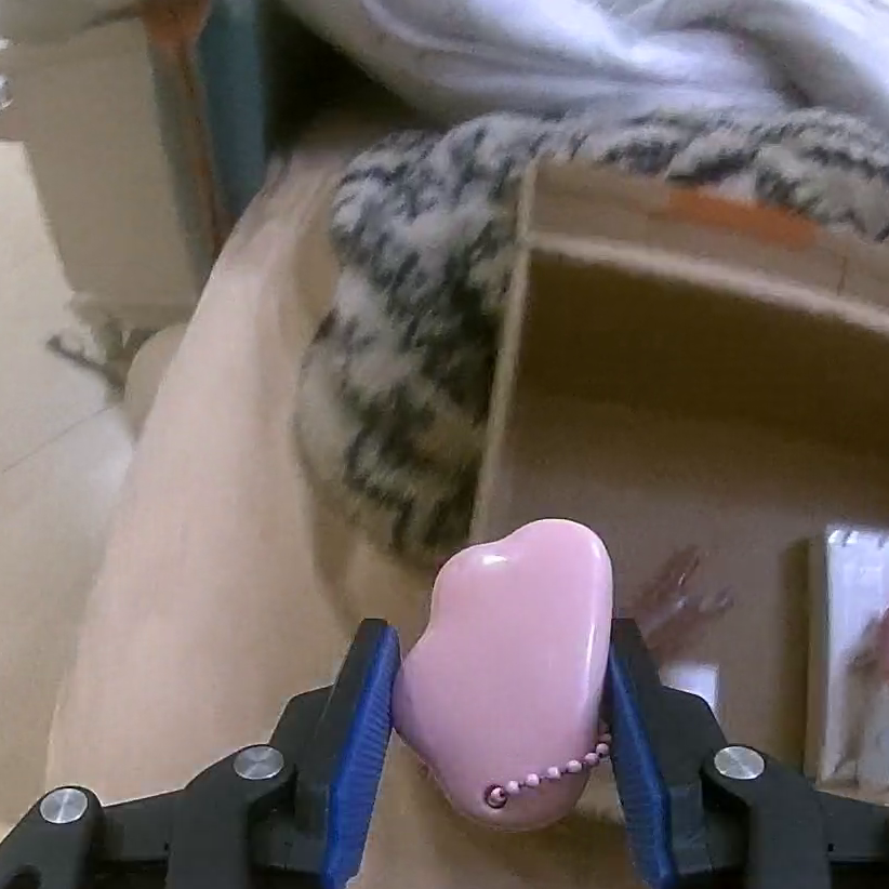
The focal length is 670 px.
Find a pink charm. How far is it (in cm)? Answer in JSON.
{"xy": [511, 678], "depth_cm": 10.4}
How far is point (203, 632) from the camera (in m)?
0.274
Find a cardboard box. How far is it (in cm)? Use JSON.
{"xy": [786, 332], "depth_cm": 24.9}
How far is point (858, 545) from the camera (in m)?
0.288
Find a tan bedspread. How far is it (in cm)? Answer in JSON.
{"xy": [202, 483], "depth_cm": 32.5}
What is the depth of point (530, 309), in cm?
26.4
